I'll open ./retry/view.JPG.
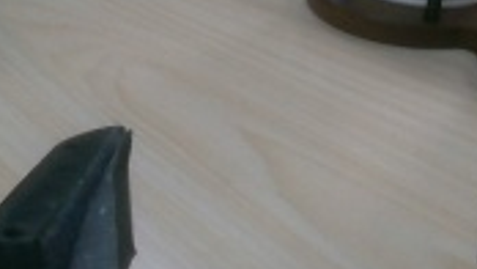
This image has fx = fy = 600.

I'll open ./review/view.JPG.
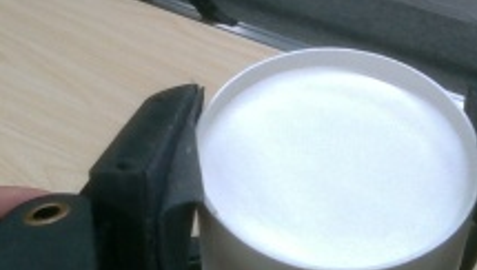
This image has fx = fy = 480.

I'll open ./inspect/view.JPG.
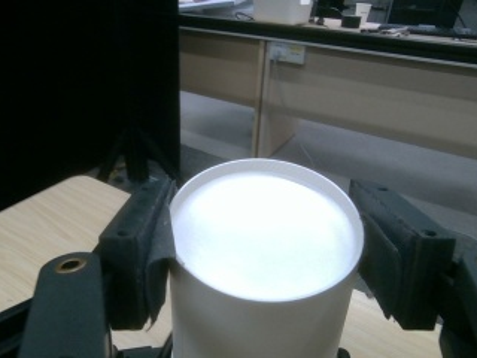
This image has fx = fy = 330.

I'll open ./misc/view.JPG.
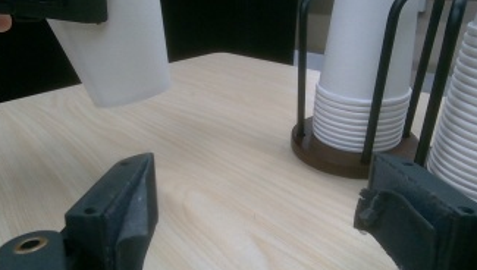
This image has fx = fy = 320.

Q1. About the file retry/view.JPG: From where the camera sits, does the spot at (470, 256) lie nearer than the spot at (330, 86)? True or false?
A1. True

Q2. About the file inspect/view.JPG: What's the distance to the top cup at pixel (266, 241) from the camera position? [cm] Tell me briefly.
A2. About 8.5 cm from the camera.

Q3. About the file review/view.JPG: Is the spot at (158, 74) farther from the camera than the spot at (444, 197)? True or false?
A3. True

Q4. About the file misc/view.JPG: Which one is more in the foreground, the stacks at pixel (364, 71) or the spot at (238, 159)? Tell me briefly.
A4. The stacks at pixel (364, 71).

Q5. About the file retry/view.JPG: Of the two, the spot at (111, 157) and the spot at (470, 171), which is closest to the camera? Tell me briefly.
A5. The spot at (111, 157), by the look of it.

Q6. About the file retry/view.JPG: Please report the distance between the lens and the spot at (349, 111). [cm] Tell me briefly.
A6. 23.0 cm.

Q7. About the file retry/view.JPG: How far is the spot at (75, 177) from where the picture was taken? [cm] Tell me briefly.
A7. Close to 8.1 cm.

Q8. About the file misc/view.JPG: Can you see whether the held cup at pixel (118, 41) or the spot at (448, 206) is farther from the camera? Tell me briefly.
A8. The held cup at pixel (118, 41), by depth.

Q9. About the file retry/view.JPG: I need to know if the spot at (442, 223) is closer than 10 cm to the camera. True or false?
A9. False

